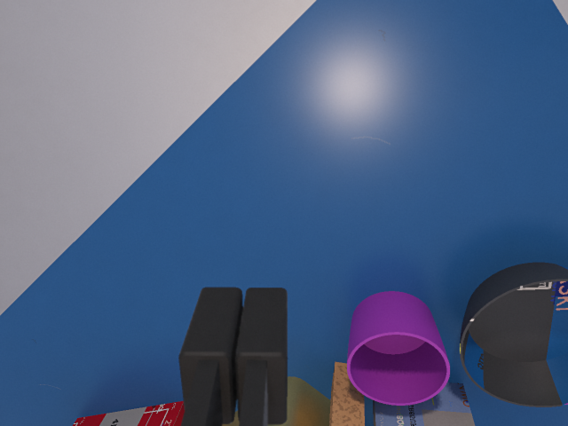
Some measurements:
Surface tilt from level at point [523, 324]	0 deg
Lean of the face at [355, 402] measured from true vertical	0 deg
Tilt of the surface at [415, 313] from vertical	4 deg
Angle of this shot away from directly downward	28 deg
